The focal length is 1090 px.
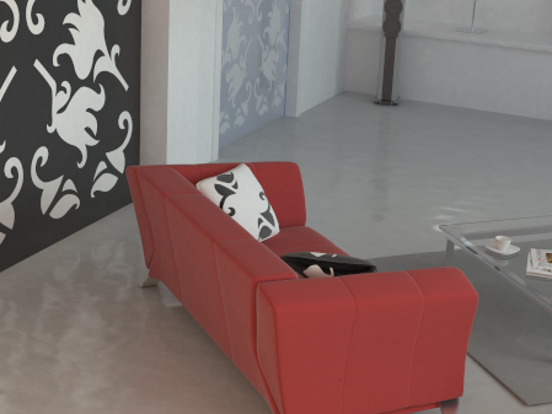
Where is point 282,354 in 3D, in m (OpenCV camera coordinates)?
(0.02, 0.55, 4.11)

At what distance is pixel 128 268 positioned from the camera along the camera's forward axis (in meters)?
6.04

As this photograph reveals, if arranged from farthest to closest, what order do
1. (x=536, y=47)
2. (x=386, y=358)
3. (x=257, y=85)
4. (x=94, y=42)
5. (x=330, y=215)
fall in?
1. (x=536, y=47)
2. (x=257, y=85)
3. (x=330, y=215)
4. (x=94, y=42)
5. (x=386, y=358)

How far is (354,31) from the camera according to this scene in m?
10.1

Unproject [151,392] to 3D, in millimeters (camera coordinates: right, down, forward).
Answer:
(-540, 804, 4770)

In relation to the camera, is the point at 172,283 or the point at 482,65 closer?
the point at 172,283

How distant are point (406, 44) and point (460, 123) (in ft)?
3.43

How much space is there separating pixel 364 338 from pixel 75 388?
134cm

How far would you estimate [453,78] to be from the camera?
9.85 meters

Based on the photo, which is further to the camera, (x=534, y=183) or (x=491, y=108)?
(x=491, y=108)

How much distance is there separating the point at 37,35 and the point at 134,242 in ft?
4.48

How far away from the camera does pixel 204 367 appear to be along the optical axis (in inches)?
197

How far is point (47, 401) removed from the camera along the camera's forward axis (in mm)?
4653

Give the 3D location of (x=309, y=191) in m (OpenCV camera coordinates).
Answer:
(0.23, -0.11, 7.45)

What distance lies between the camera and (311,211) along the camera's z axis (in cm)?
706

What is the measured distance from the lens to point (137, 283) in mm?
5822

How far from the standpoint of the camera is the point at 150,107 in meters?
6.90

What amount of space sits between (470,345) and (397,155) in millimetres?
3203

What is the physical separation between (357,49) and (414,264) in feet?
14.1

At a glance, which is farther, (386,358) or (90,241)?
(90,241)

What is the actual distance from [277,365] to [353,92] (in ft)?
20.9

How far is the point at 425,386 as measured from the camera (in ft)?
14.8

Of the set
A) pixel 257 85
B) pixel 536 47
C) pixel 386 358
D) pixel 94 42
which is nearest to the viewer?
pixel 386 358
